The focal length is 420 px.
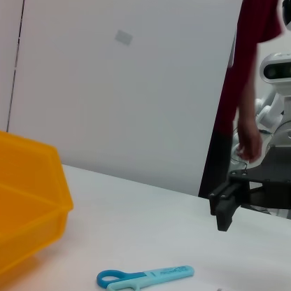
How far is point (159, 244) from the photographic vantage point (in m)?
0.570

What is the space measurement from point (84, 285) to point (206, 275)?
151mm

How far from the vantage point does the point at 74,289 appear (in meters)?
0.433

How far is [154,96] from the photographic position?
0.810m

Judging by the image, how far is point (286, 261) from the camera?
1.949 ft

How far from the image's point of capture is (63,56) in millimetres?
822

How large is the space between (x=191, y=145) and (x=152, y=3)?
0.900ft

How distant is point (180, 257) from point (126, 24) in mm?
450

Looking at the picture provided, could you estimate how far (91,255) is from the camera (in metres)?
0.507

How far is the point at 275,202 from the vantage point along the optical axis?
43.7 centimetres

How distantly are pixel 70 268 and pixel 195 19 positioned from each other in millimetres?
501

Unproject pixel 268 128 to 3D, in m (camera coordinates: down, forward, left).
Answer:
(-0.075, 1.858, -0.537)

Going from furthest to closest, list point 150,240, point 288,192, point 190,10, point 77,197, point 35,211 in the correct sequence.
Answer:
1. point 190,10
2. point 77,197
3. point 150,240
4. point 35,211
5. point 288,192

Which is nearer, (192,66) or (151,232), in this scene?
(151,232)

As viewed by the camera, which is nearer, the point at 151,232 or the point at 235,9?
the point at 151,232

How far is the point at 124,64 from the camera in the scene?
2.649 feet

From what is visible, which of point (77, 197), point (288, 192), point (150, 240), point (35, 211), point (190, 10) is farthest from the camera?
point (190, 10)

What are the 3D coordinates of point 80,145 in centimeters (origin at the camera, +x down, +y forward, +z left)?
(0.1, 85.1, 12.9)

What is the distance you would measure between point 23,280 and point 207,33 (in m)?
0.532

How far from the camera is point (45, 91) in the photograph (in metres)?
0.840

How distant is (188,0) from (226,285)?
50.2cm

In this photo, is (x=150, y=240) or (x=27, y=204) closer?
(x=27, y=204)

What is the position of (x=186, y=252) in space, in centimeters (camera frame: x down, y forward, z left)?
(14.0, 56.1, -5.4)
